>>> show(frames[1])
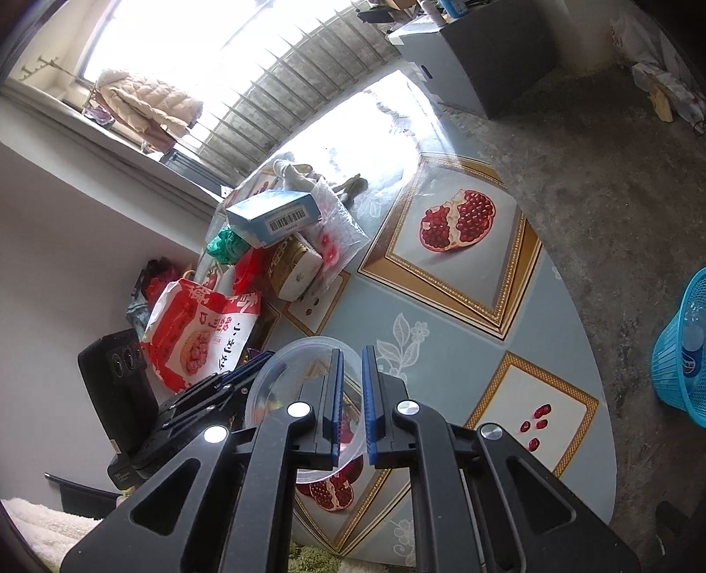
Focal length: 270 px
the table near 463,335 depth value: 15.4 cm
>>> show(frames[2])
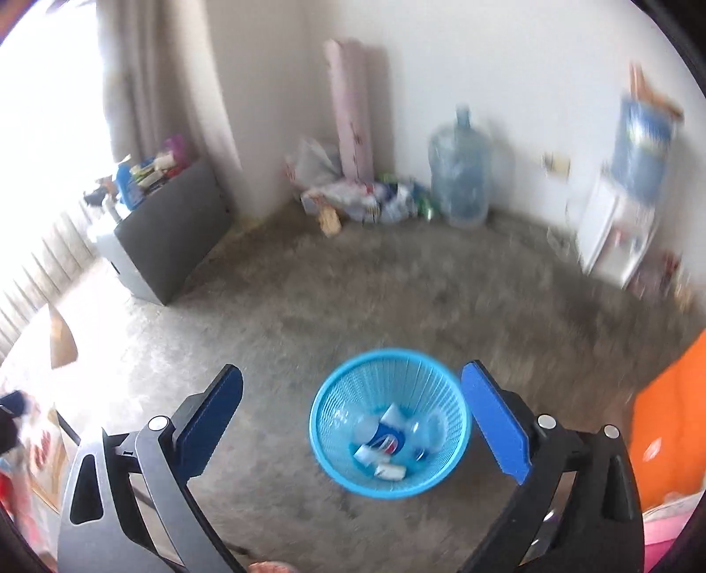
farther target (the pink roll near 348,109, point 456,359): the pink roll near 348,109
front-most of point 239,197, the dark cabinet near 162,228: the dark cabinet near 162,228
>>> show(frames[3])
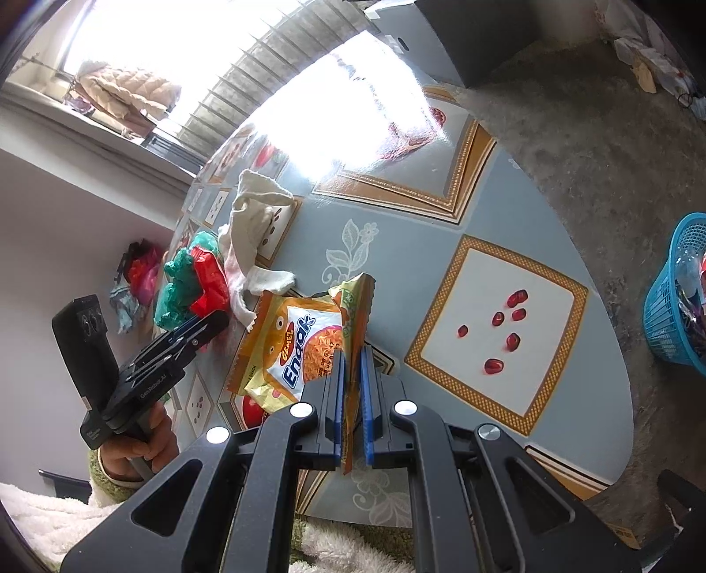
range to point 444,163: 14.3 cm
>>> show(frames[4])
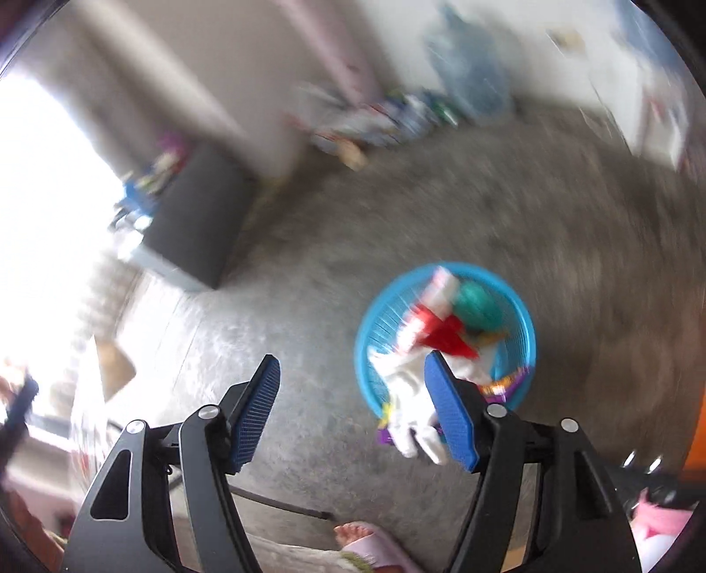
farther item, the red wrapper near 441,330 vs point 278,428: point 278,428
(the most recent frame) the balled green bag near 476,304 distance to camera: 32.5 cm
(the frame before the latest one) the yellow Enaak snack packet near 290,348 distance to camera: 15.8 cm
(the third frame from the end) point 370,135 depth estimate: 114.4 cm
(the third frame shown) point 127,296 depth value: 105.3 cm
